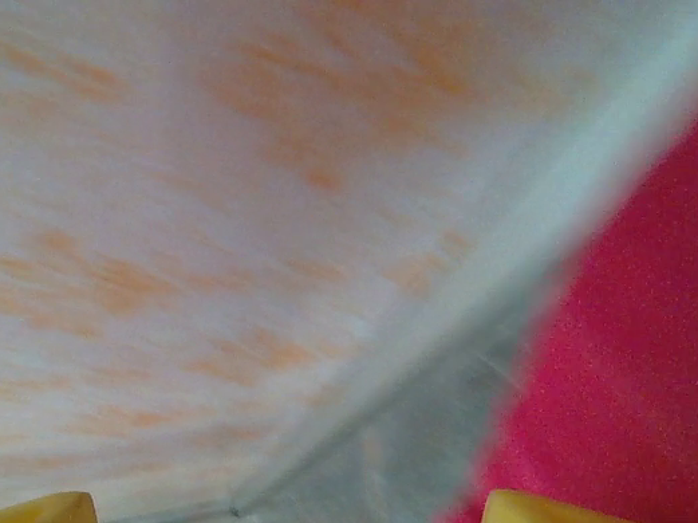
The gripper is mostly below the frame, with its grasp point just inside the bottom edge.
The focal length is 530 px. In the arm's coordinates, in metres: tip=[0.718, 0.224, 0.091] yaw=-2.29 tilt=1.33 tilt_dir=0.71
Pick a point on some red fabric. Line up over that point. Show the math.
Red fabric: at (604, 432)
Where the gripper would land: (551, 469)
Error right in the picture ≈ 0.010 m
Error up in the picture ≈ 0.014 m
Picture right, in the arm's axes = (cos(yaw), sin(yaw)) = (cos(-2.29), sin(-2.29)) = (-0.659, -0.752)
Picture up, in the arm's axes = (-sin(yaw), cos(yaw)) = (0.752, -0.659)
Move = error right × picture right + error up × picture up = 0.010 × (-0.659, -0.752) + 0.014 × (0.752, -0.659) = (0.004, -0.017) m
Goal = tip + move = (0.718, 0.224) + (0.004, -0.017) = (0.722, 0.207) m
Distance to move = √(0.004² + (-0.017)²) = 0.017 m
Lined up before the move (within 0.02 m)? 0.017 < 0.02, so yes
